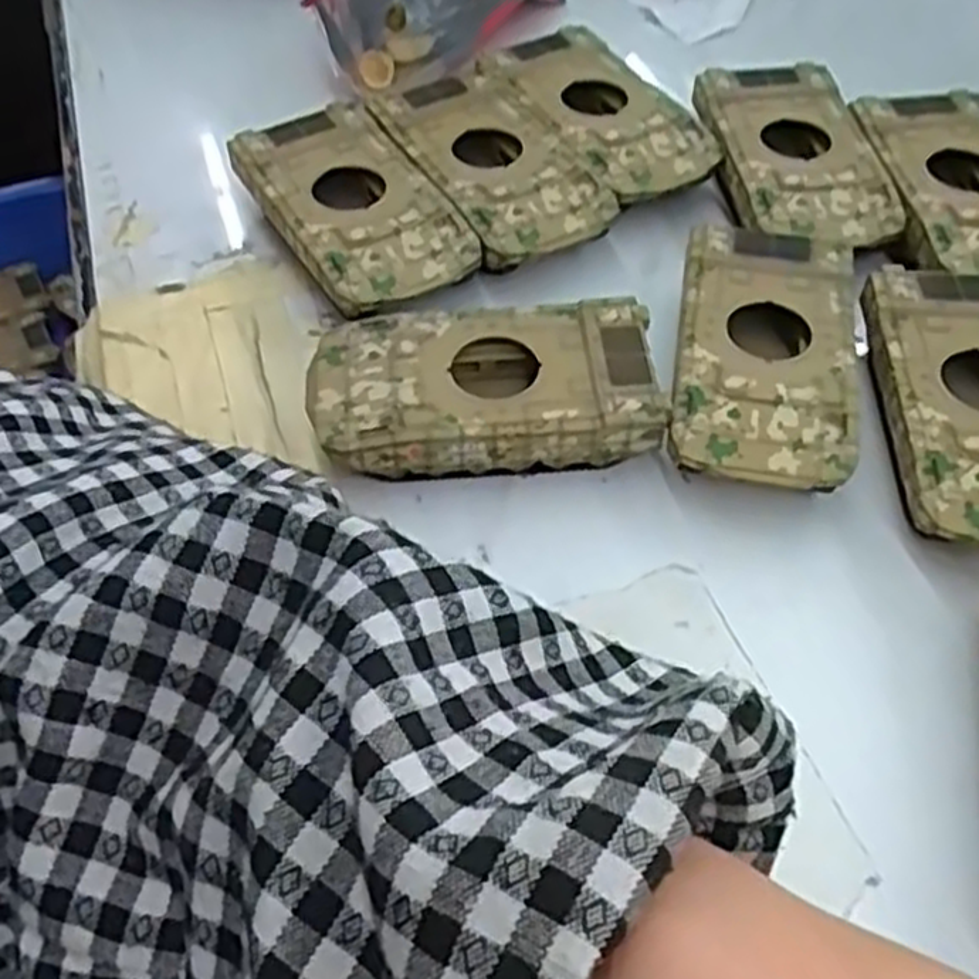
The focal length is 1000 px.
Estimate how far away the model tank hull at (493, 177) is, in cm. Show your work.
Edge pixels: (367, 99), (619, 211)
Real span ≈ 9.6 cm
Span in the image = √((619 − 367)² + (211 − 99)²) = 276 px
Distance from the camera = focal length × real span / span in the image = 1000 × 9.6 / 276 = 34.8 cm
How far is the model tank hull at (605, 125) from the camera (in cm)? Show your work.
Edge pixels: (537, 38), (680, 188)
Real span ≈ 7.7 cm
Span in the image = √((680 − 537)² + (188 − 38)²) = 207 px
Distance from the camera = focal length × real span / span in the image = 1000 × 7.7 / 207 = 37.2 cm
